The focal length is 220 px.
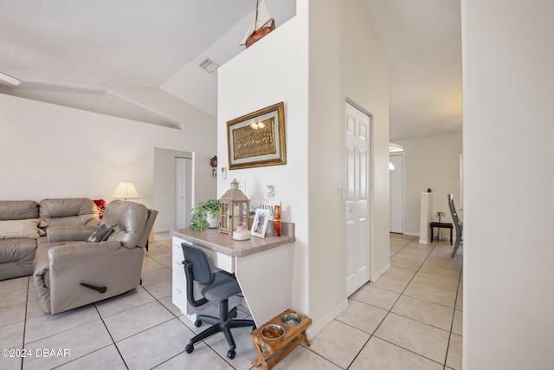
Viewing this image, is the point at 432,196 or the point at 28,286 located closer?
the point at 28,286

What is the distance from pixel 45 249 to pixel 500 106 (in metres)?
4.38

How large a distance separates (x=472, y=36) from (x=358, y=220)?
1944 millimetres

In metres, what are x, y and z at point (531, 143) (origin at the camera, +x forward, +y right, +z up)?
(0.92, 1.08, 0.18)

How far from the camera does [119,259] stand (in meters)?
2.37

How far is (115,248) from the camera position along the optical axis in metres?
2.33

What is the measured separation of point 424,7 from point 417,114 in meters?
2.51

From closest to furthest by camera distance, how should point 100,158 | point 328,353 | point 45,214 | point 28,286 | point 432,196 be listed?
point 328,353 < point 28,286 < point 45,214 < point 100,158 < point 432,196

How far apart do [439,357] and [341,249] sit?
3.29ft

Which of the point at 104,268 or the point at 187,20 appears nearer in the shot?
the point at 104,268

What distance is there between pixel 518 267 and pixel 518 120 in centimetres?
64

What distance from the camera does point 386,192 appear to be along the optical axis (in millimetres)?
3225

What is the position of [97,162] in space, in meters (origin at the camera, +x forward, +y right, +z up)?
(4.39, -3.63, 0.46)

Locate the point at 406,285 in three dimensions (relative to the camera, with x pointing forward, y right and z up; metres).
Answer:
(2.75, 1.64, -1.27)

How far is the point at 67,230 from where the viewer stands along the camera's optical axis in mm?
3164

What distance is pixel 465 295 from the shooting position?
1.05 metres

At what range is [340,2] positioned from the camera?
227 centimetres

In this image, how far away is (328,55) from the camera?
2.05 m

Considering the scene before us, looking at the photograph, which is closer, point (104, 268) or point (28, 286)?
point (104, 268)

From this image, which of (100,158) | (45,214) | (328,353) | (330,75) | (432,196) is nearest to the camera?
(328,353)

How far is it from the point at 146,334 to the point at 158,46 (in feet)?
12.5

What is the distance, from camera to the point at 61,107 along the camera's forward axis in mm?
4039

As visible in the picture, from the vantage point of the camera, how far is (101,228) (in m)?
2.78
